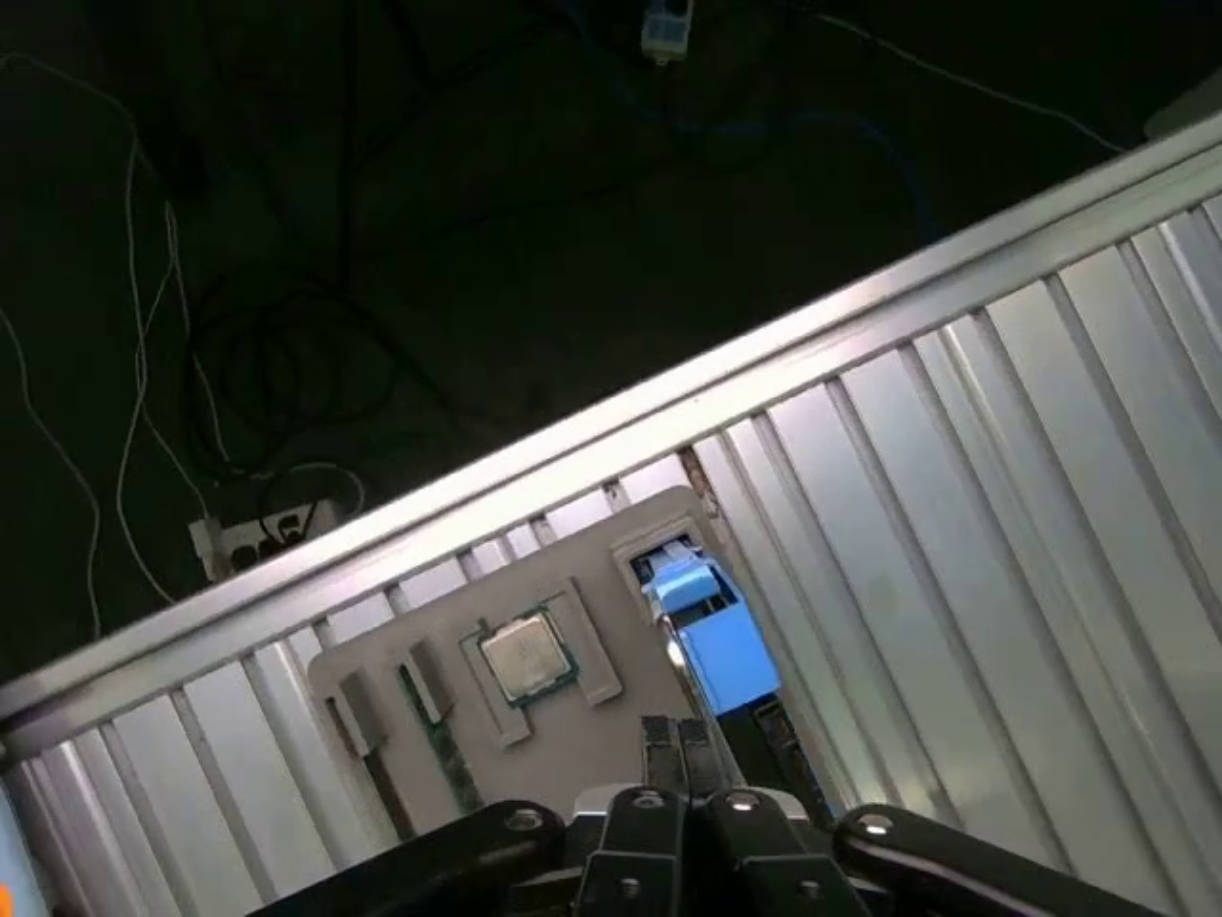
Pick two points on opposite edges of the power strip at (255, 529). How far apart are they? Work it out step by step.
Real span ~ 21.0 cm
Opposite edges: (197, 555), (325, 499)
Span in the image = sqrt((325 - 197)**2 + (555 - 499)**2) = 140 px
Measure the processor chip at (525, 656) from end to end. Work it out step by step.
Real span ~ 3.5 cm
Opposite edges: (509, 624), (543, 690)
Span in the image = sqrt((543 - 509)**2 + (690 - 624)**2) = 74 px
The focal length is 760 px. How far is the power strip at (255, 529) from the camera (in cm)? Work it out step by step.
Depth = focal length * real span / span in the image = 760 * 21.0 / 140 = 114.0 cm
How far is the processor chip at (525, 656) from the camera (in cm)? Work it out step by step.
Depth = focal length * real span / span in the image = 760 * 3.5 / 74 = 35.9 cm
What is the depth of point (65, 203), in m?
1.221
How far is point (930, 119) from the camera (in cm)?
121.5
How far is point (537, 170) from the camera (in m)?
1.206
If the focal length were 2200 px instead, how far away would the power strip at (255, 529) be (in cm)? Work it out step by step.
Depth = focal length * real span / span in the image = 2200 * 21.0 / 140 = 330.0 cm
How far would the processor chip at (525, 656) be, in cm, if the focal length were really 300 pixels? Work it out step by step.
Depth = focal length * real span / span in the image = 300 * 3.5 / 74 = 14.2 cm
